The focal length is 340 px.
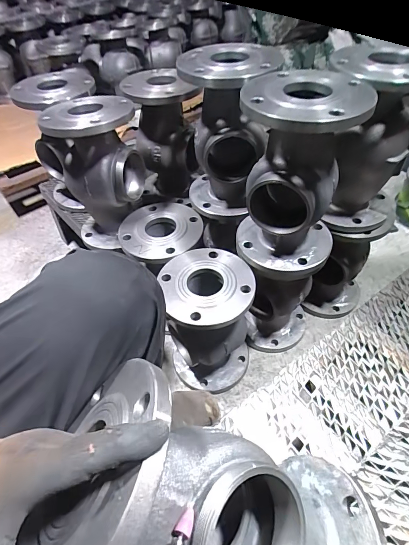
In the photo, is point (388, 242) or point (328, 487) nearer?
point (328, 487)

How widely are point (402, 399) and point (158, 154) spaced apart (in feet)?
2.255

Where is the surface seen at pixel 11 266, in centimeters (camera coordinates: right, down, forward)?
(-58.6, -1.7, 104.3)

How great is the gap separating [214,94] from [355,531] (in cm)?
61.6

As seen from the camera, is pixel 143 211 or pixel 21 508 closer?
pixel 21 508

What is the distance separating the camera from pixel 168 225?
76.0cm

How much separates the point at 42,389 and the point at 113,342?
6.9 centimetres

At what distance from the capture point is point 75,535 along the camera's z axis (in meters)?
0.216

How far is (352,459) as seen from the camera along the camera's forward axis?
48.7cm

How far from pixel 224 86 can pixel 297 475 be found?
0.569 meters

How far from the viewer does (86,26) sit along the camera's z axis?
1.304m

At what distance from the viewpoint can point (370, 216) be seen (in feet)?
2.260

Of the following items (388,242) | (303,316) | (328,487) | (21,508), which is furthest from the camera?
(388,242)

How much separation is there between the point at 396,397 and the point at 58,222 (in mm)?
954

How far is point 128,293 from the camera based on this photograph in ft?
1.017

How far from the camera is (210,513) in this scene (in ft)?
0.829

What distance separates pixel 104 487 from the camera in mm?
221

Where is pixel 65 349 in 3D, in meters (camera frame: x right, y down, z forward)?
(-0.118, 0.065, 0.291)

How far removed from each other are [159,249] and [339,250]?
0.391 metres

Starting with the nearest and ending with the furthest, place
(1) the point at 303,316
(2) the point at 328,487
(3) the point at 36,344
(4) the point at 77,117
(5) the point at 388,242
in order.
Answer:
(3) the point at 36,344 < (2) the point at 328,487 < (4) the point at 77,117 < (1) the point at 303,316 < (5) the point at 388,242

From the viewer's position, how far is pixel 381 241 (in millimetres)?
1065

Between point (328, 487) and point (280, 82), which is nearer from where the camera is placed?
point (328, 487)

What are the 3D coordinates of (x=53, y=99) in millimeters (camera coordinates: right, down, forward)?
(-311, -357, 709)
